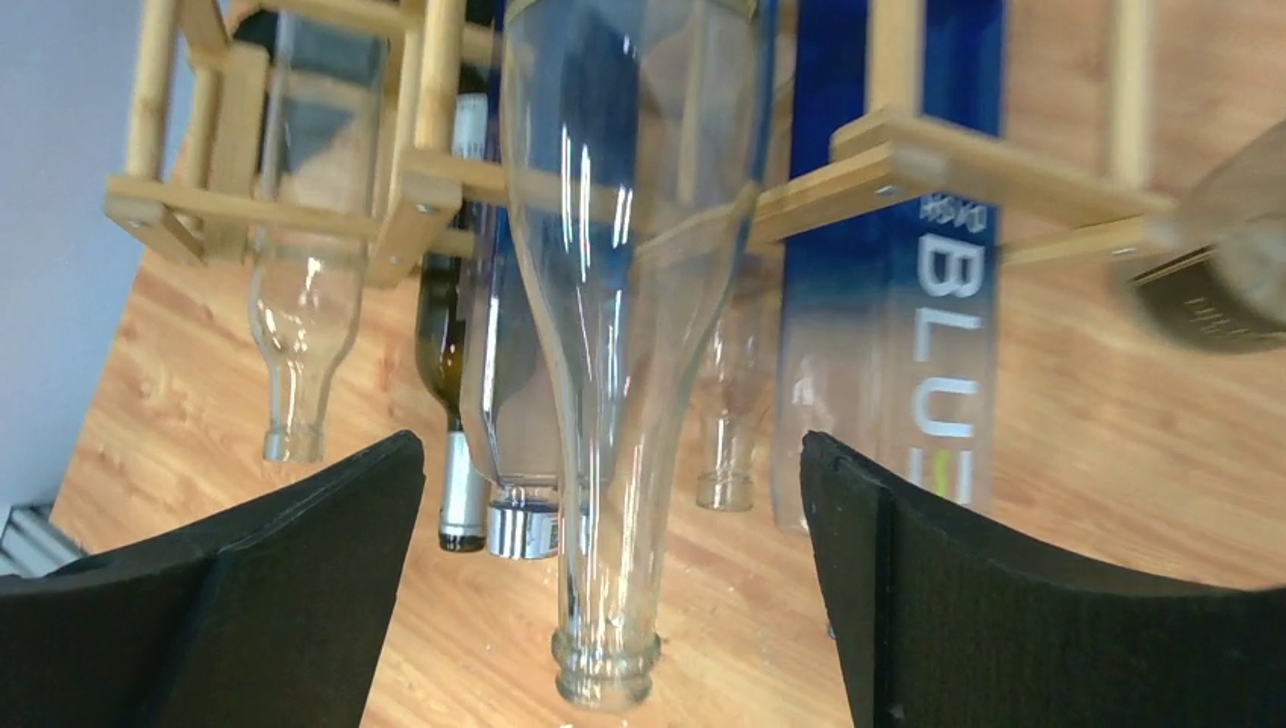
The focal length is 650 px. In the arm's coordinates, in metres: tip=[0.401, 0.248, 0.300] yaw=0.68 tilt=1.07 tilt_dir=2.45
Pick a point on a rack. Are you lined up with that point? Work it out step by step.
Rack: at (904, 155)
Going straight down, the gripper lands at: (669, 451)
Gap right in the picture ~ 0.068 m
Gap up in the picture ~ 0.072 m
Picture right, in the arm's axes = (cos(yaw), sin(yaw)) = (cos(0.68), sin(0.68)) = (0.778, 0.629)
Picture up, in the arm's axes = (-sin(yaw), cos(yaw)) = (-0.629, 0.778)
Move = gap right * picture right + gap up * picture up = 0.068 * (0.778, 0.629) + 0.072 * (-0.629, 0.778) = (0.008, 0.099) m
Target = tip + move = (0.401, 0.248) + (0.008, 0.099) = (0.409, 0.347) m
Length of the move = sqrt(0.008**2 + 0.099**2) = 0.099 m
Lined up (within 0.02 m)? 0.099 >= 0.02, so no
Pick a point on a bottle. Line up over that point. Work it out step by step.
Bottle: at (443, 272)
Going straight down, the gripper lands at: (669, 451)
Gap right in the picture ~ -0.163 m
Gap up in the picture ~ 0.104 m
Picture right, in the arm's axes = (cos(yaw), sin(yaw)) = (cos(0.68), sin(0.68)) = (0.778, 0.629)
Picture up, in the arm's axes = (-sin(yaw), cos(yaw)) = (-0.629, 0.778)
Move = gap right * picture right + gap up * picture up = -0.163 * (0.778, 0.629) + 0.104 * (-0.629, 0.778) = (-0.192, -0.022) m
Target = tip + move = (0.401, 0.248) + (-0.192, -0.022) = (0.209, 0.226) m
Length of the move = sqrt((-0.192)**2 + (-0.022)**2) = 0.193 m
Lined up to begin with (within 0.02 m)? 0.193 >= 0.02, so no
